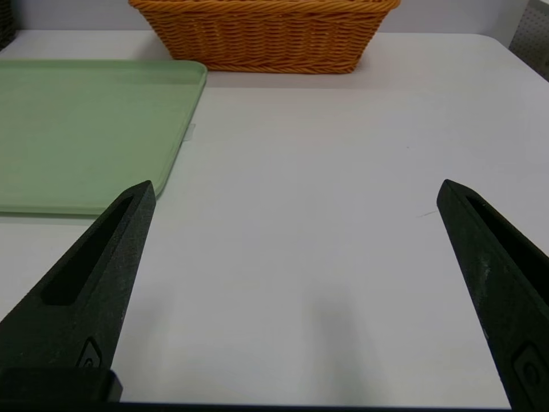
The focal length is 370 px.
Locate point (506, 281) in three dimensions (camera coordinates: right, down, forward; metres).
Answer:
(0.050, 0.016, 0.081)

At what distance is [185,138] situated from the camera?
343 millimetres

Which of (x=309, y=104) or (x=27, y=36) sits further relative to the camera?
(x=27, y=36)

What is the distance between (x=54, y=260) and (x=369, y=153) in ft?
0.843

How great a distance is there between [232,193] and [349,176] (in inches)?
3.78

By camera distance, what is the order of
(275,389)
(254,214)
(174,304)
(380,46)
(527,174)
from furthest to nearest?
(380,46) → (527,174) → (254,214) → (174,304) → (275,389)

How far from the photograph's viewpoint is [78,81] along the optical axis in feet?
1.392

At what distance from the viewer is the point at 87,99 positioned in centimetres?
39.1

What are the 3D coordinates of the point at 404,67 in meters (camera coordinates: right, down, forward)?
(0.160, -0.172, 0.466)

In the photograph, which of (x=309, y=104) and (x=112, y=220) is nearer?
(x=112, y=220)

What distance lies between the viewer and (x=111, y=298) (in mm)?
86

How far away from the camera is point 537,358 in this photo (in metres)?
0.070

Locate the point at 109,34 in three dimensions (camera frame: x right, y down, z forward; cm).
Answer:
(-25.0, -26.0, 55.3)

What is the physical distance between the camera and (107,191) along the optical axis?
0.281 meters

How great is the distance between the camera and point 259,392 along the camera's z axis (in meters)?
0.177

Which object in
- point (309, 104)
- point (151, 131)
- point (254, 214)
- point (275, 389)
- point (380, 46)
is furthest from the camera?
point (380, 46)

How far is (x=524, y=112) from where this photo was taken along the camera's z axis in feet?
1.267

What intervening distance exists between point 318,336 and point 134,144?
235 millimetres

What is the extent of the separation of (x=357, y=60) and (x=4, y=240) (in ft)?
1.283

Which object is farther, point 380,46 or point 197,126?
point 380,46

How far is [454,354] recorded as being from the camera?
193mm

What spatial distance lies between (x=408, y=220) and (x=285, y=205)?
3.46 inches

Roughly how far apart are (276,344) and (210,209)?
11.5cm
